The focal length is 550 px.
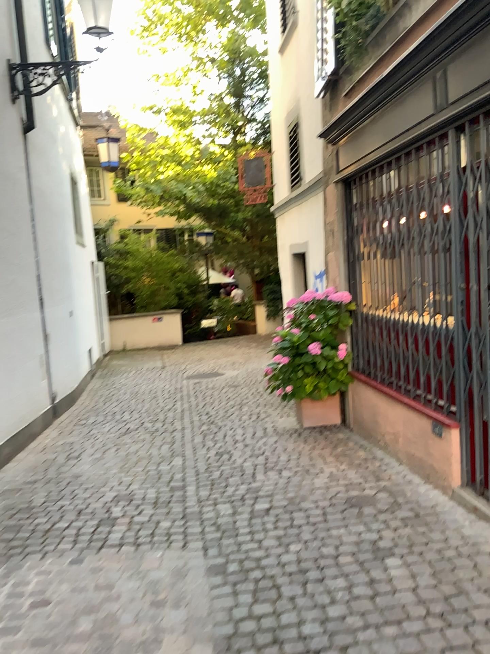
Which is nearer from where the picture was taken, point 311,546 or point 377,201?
point 311,546

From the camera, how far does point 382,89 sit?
3477mm

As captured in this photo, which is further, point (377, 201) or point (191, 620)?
point (377, 201)

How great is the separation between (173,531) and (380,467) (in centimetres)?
160

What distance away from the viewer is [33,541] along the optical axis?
3.13 meters

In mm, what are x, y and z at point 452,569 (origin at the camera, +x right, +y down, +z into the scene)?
(956, 1148, 2508)

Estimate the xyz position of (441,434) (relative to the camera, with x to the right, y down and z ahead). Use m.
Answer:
(1.20, 0.69, 3.30)

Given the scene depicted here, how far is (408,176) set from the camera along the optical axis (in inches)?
140

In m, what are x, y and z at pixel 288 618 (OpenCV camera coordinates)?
(0.18, 1.23, 2.25)

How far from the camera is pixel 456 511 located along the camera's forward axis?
3.09 m

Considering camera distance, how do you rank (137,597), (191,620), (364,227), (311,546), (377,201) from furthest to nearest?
(364,227) > (377,201) > (311,546) > (137,597) > (191,620)

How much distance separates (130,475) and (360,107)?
323 centimetres

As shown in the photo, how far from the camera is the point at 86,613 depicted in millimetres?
2365

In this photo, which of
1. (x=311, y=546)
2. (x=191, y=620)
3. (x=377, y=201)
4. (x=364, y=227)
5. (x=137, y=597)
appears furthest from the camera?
(x=364, y=227)

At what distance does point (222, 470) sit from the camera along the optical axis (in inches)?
166

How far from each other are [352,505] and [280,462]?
3.38ft

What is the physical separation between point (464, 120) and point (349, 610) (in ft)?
8.01

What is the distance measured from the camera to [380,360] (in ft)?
14.2

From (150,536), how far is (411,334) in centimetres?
211

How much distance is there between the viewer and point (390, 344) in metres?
4.08

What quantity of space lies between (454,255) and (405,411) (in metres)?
1.27

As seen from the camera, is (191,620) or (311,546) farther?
(311,546)

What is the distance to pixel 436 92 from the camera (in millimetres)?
3006
